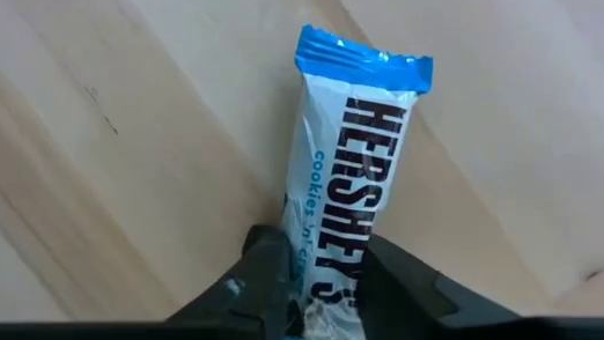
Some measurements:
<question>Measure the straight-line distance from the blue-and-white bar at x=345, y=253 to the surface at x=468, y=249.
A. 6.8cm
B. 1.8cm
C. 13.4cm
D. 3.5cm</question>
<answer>D. 3.5cm</answer>
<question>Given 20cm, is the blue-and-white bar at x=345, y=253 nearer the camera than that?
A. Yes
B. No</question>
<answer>A. Yes</answer>
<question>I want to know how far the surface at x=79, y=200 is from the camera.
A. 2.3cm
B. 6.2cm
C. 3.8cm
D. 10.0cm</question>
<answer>D. 10.0cm</answer>
